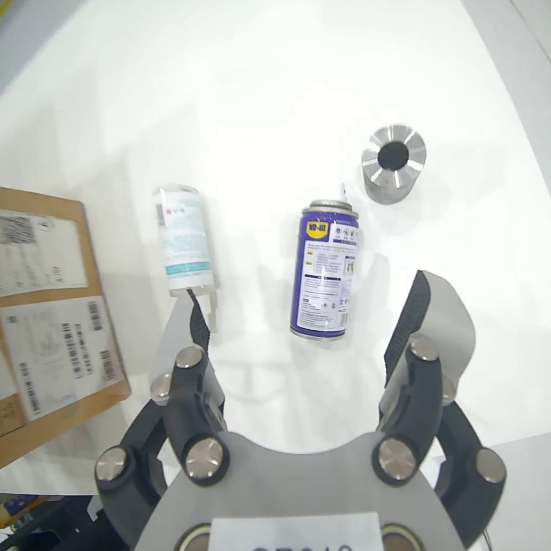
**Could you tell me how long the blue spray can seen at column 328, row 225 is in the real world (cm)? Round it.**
10 cm

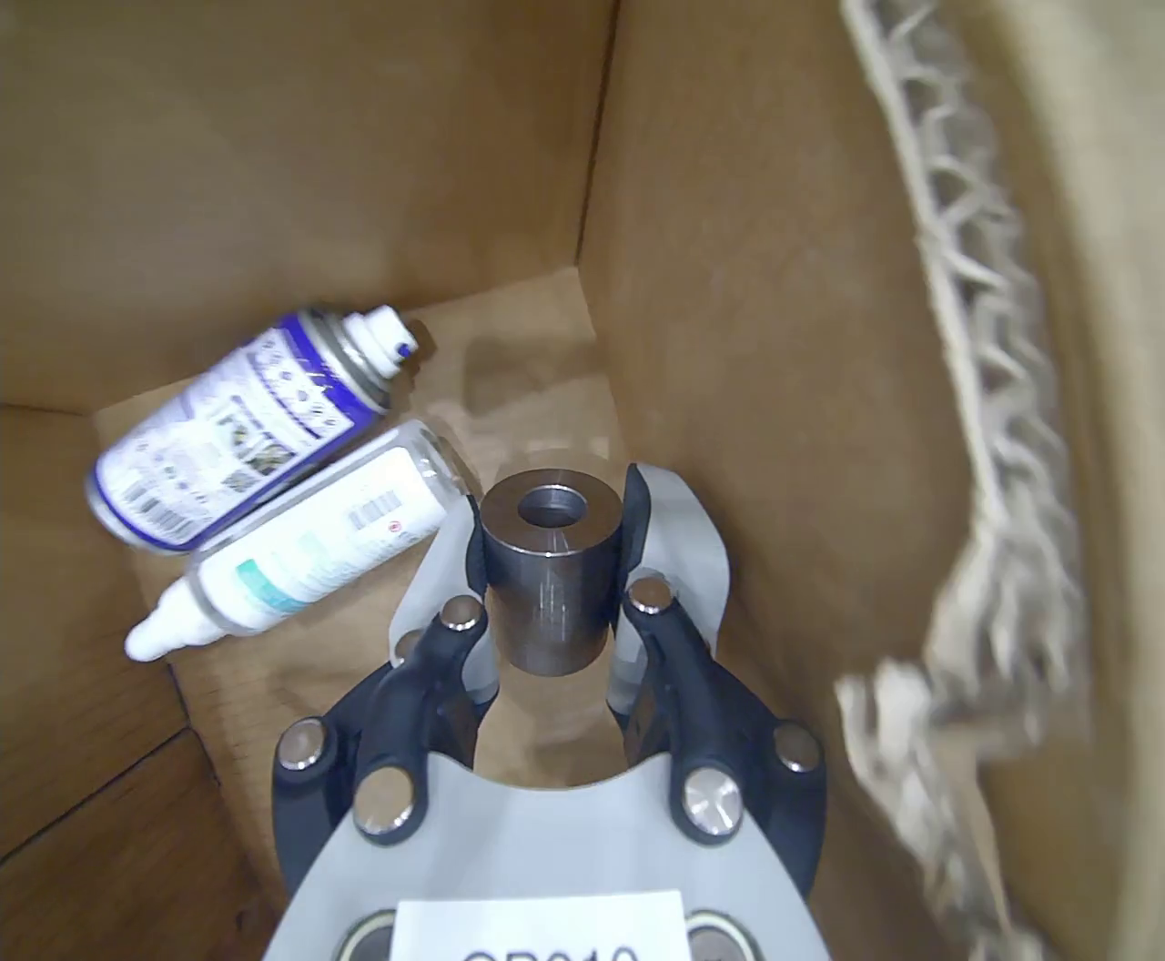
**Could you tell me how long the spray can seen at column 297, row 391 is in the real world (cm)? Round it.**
12 cm

